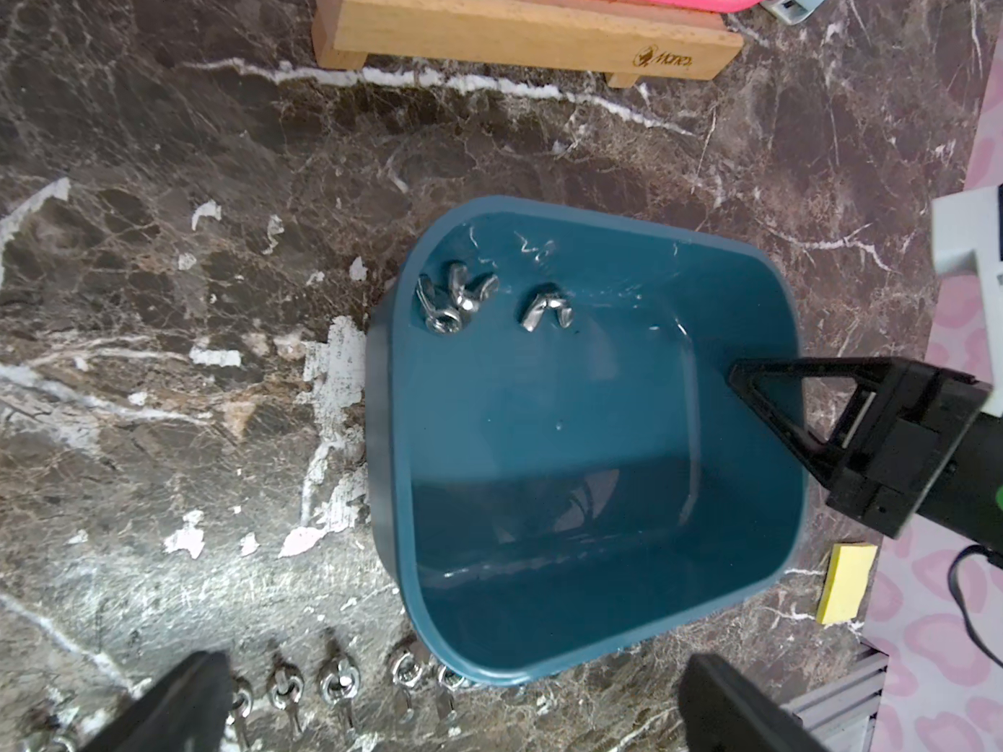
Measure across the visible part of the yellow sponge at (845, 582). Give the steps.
True size ≈ 8.3 cm
Opposite edges: (835, 624), (856, 542)
Size in pixels = √((856 − 835)² + (624 − 542)²) = 85 px
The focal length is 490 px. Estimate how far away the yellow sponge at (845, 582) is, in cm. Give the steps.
Depth = focal length × true size / size in pixels = 490 × 8.3 / 85 = 47.8 cm
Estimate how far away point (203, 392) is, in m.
0.193
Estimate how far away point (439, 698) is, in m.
0.272
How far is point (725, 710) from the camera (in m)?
0.080
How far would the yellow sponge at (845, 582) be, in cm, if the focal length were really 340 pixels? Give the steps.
Depth = focal length × true size / size in pixels = 340 × 8.3 / 85 = 33.2 cm
